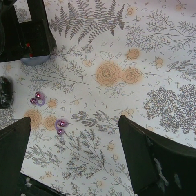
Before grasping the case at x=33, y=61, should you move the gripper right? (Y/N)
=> N
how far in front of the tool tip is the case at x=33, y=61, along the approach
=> 17.0cm
